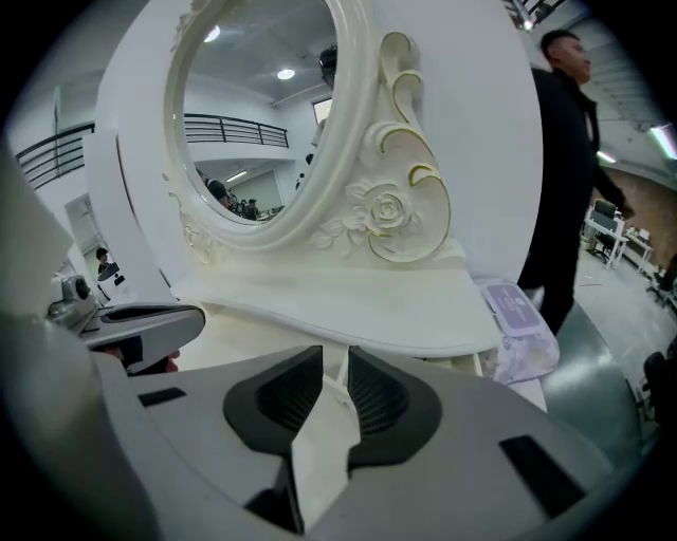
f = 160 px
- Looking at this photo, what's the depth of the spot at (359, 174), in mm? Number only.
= 188
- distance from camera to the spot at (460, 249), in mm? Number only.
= 196
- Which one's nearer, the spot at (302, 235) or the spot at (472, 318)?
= spot at (472, 318)
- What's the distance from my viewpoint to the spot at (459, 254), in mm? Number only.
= 196
